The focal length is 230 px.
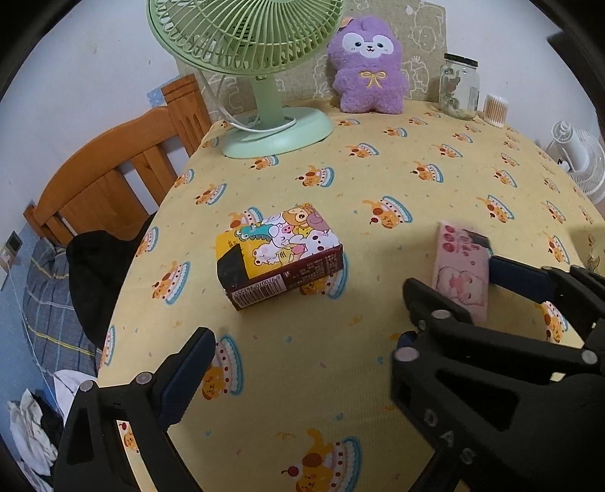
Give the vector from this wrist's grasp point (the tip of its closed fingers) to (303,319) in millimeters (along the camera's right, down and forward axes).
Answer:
(-1, -3, 3)

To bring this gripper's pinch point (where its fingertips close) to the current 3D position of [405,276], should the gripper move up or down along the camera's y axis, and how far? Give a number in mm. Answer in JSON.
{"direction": "up", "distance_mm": 27}

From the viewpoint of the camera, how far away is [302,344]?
12.4cm

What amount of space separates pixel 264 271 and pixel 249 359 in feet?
0.17

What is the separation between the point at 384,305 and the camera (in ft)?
0.43

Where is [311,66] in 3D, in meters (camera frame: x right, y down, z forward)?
(0.013, -0.410, 0.352)

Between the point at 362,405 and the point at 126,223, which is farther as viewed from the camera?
the point at 126,223

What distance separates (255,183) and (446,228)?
189 millimetres

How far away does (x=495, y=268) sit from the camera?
0.12 m

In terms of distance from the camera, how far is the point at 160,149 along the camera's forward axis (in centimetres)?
43.4

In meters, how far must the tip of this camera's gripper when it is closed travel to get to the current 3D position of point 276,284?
0.03

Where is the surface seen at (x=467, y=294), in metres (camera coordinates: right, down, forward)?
(0.098, 0.018, 0.115)

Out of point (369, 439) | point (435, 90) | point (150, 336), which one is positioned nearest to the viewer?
point (369, 439)

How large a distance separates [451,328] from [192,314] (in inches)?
5.92

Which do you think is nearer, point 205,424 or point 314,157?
point 205,424

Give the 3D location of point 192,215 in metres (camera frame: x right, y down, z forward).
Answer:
(-0.116, -0.051, 0.217)

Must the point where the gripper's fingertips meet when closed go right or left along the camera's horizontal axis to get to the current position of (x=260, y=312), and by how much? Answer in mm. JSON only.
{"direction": "left", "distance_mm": 27}

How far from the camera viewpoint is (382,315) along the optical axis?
127 millimetres

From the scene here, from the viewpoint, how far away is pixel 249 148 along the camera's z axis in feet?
0.91

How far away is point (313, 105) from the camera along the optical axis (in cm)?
39.0

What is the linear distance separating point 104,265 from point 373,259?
632 millimetres

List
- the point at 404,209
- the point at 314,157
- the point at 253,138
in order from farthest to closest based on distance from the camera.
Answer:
the point at 253,138, the point at 314,157, the point at 404,209

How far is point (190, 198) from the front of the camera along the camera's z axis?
9.49 inches

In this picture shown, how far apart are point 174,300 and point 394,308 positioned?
15.2 cm

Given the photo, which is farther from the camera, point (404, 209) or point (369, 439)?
point (404, 209)

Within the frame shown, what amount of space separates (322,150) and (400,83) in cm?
23.9

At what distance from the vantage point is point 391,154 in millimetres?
237
